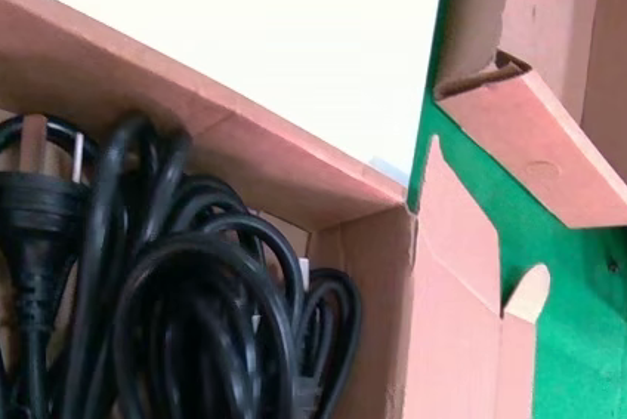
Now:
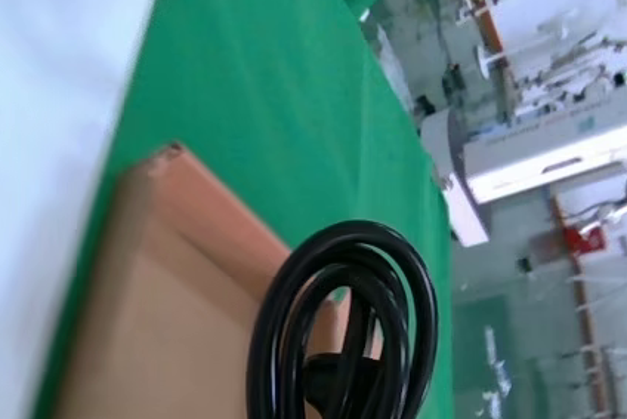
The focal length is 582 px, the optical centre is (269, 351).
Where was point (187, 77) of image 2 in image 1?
out of view
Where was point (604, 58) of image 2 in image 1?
out of view
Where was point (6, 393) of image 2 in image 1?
out of view
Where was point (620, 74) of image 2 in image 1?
out of view
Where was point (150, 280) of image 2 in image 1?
out of view
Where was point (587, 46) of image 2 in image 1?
out of view
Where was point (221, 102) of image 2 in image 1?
out of view
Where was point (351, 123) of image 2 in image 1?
out of view
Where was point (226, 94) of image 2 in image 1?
out of view
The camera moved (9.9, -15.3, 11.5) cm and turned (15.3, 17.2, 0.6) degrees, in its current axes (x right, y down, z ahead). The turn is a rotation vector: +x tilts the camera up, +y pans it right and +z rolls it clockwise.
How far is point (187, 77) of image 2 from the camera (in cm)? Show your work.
In image 1: out of view, so can't triangulate
Depth by eye ≈ 42.4 cm
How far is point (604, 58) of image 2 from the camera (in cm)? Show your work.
In image 1: out of view, so can't triangulate
Depth by eye ≈ 535.9 cm
